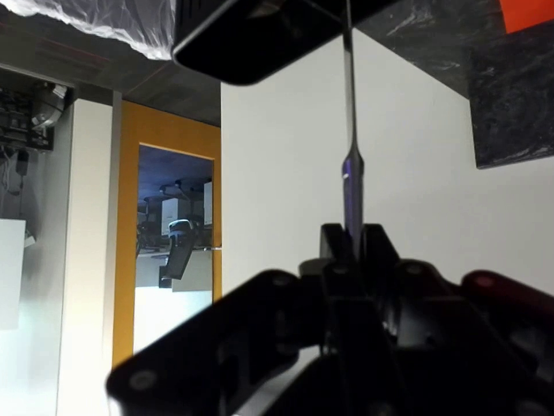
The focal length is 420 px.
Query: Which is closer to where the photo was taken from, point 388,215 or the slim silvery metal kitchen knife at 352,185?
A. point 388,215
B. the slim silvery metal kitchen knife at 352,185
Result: B. the slim silvery metal kitchen knife at 352,185
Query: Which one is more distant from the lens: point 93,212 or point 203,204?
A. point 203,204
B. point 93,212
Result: A. point 203,204
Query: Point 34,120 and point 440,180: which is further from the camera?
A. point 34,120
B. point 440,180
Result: A. point 34,120
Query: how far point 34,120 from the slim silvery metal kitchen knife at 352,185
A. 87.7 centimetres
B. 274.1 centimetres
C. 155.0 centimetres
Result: B. 274.1 centimetres
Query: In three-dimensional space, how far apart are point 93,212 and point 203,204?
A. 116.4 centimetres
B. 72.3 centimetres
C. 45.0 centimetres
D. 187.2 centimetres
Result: D. 187.2 centimetres
